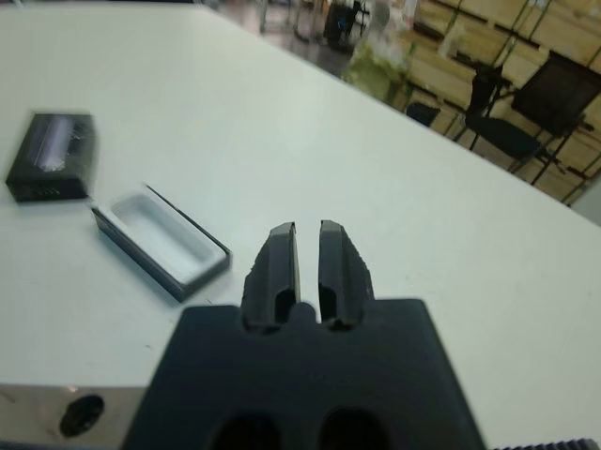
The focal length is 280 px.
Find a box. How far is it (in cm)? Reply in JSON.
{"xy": [164, 241], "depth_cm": 23.5}
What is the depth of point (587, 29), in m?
1.647
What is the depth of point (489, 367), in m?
0.237
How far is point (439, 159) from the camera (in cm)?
50.6
